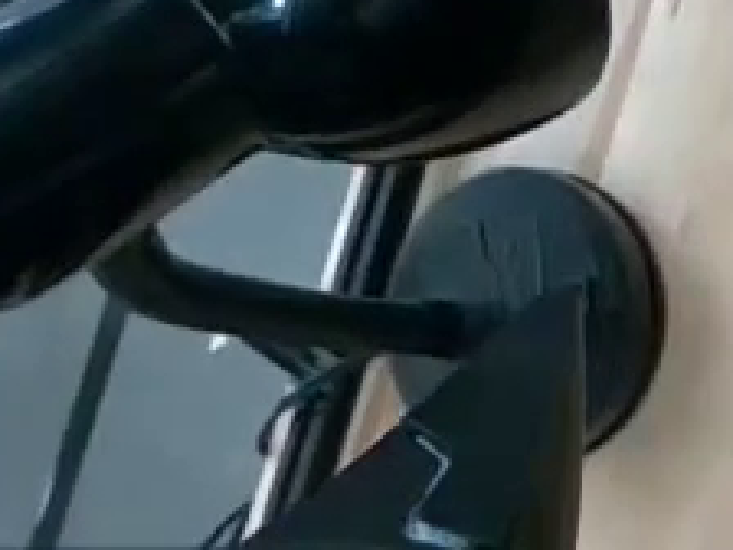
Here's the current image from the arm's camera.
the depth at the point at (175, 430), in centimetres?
186.4
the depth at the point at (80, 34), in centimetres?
22.1
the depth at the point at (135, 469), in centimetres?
191.1
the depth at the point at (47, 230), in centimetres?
22.4
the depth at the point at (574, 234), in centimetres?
41.3
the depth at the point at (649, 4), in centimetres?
43.6
